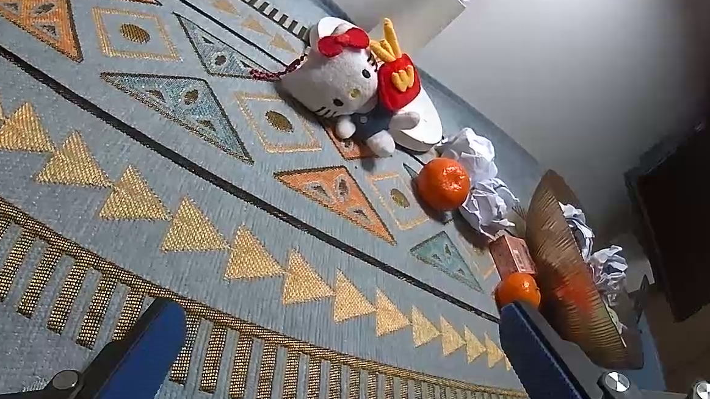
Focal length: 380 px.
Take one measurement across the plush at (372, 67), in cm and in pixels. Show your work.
Real size ~ 6.9 cm
Endpoints: (328, 118), (397, 40)
Size in pixels = sqrt((397 - 328)**2 + (118 - 40)**2) = 104 px
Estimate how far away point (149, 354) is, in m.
0.081
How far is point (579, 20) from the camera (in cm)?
37.0
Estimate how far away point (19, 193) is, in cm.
9.3
